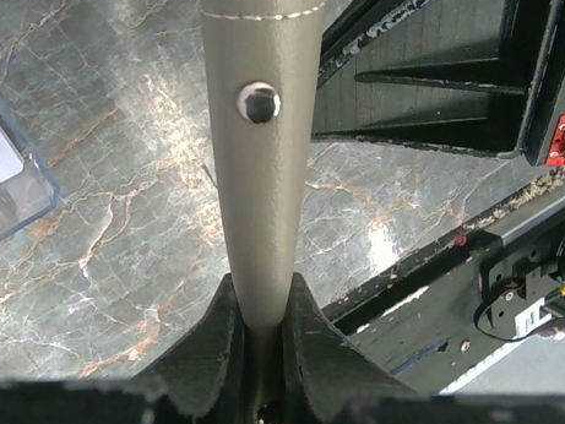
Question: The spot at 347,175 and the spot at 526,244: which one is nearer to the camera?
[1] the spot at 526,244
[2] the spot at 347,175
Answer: [2]

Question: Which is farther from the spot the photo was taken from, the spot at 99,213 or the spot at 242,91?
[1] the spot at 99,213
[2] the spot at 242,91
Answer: [1]

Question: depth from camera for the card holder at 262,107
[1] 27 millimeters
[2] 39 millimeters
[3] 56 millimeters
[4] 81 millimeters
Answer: [4]

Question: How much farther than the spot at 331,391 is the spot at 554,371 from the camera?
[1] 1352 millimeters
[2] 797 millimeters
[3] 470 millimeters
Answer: [3]

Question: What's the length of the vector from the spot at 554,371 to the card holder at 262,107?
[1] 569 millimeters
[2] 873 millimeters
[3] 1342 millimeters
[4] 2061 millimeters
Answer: [1]

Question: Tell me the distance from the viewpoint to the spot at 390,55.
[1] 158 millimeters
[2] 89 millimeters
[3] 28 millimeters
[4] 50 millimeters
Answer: [1]

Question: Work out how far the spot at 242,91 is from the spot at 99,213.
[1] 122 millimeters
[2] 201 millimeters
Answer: [2]

